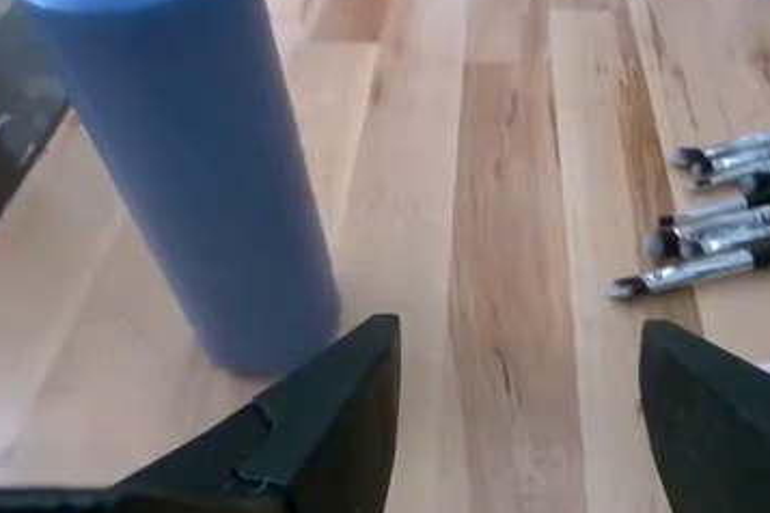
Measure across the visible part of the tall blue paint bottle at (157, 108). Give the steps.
Physical size ≈ 4.7 cm
Edges: (84, 127), (283, 77)
Size in pixels = sqrt((283 - 84)^2 + (127 - 77)^2) = 205 px
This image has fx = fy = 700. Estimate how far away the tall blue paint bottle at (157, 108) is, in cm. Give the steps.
Distance from the camera = focal length * physical size / size in pixels = 700 * 4.7 / 205 = 16.0 cm
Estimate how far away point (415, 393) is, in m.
0.227
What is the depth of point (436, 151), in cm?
30.6
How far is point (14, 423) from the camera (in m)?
0.224
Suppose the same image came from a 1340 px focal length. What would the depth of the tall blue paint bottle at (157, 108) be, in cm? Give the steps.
Distance from the camera = focal length * physical size / size in pixels = 1340 * 4.7 / 205 = 30.7 cm
